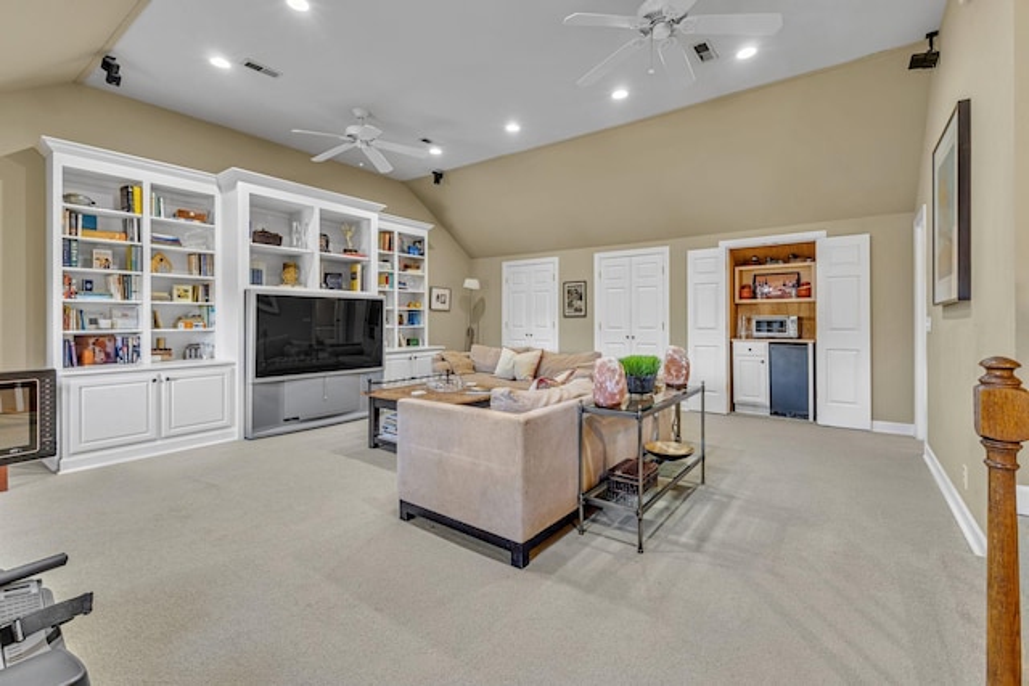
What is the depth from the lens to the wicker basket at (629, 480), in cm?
288.9
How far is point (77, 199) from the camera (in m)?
4.203
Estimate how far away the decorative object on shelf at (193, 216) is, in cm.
490.6
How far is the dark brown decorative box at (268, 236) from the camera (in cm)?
530.1
